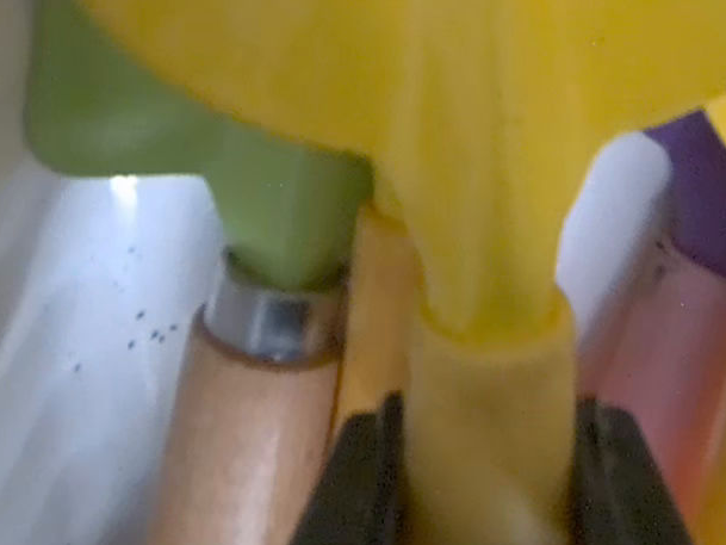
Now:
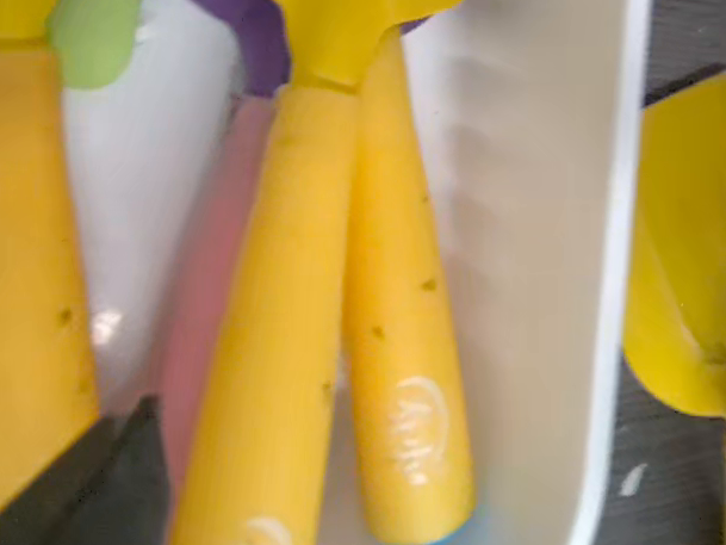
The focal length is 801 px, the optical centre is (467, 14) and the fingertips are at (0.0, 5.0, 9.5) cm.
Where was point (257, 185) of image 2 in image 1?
[716, 428]
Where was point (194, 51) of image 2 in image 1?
[617, 164]
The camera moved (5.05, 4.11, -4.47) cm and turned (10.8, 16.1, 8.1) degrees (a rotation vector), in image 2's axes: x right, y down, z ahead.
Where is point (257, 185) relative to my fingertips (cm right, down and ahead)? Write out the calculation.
Same point in image 1: (716, 428)
Lens distortion: small
Without the rotation = (716, 428) rotated by (-10.8, -16.1, -8.1) degrees = (568, 582)
Parallax in y = 582 - 185 = 397 px
Pixels from centre = 582 - 14 = 568 px
Depth = (focal length * move down - pixels from centre * move ahead) / parallax = (801 * 4.11 - 568 * (-4.47)) / 397 = (3292.11 - (-2538.96)) / 397 = 5831.07 / 397 = 14.7 cm
Right of the camera = (x - centre x) * depth / focal length = (257 - 467) * 14.7 / 801 = -3.9 cm
Down from the camera = (y - centre y) * depth / focal length = (185 - 14) * 14.7 / 801 = 3.1 cm
Offset = (right, down, depth) - fingertips = (-3.9, 3.1, 14.7) - (0.0, 5.0, 9.5) = (-3.9, -1.9, 5.2) cm
Would the fingertips close on that exact spot? no
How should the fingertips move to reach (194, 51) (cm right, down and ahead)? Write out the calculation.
Same point in image 1: (617, 164)
Lens distortion: small
Without the rotation = (617, 164) rotated by (-10.8, -16.1, -8.1) degrees = (423, 317)
Parallax in y = 317 - 51 = 266 px
Pixels from centre = 317 - 14 = 303 px
Depth = (focal length * move down - pixels from centre * move ahead) / parallax = (801 * 4.11 - 303 * (-4.47)) / 266 = (3292.11 - (-1354.41)) / 266 = 4646.52 / 266 = 17.5 cm
Right of the camera = (x - centre x) * depth / focal length = (194 - 467) * 17.5 / 801 = -6.0 cm
Down from the camera = (y - centre y) * depth / focal length = (51 - 14) * 17.5 / 801 = 0.8 cm
Offset = (right, down, depth) - fingertips = (-6.0, 0.8, 17.5) - (0.0, 5.0, 9.5) = (-6.0, -4.2, 8.0) cm
Would the fingertips close on that exact spot? no
